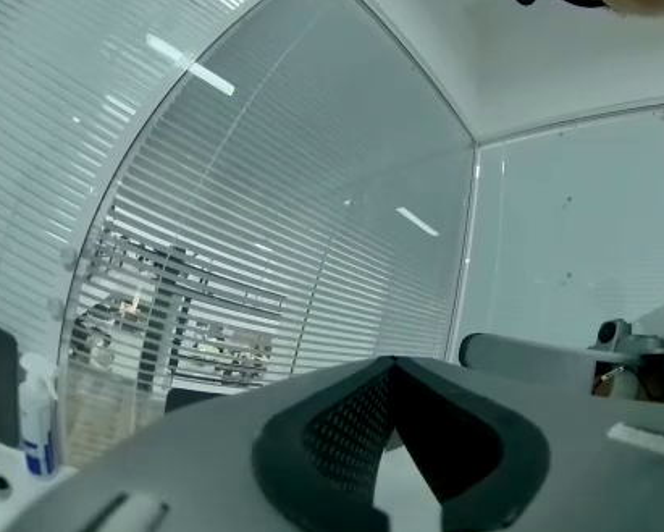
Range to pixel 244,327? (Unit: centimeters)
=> 57.7cm
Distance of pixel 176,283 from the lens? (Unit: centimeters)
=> 49.9cm
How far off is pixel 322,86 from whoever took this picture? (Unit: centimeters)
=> 65.2cm
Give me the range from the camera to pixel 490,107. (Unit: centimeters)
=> 122.0cm
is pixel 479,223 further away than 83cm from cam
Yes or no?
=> Yes
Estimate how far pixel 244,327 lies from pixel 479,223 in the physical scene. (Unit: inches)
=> 46.0in
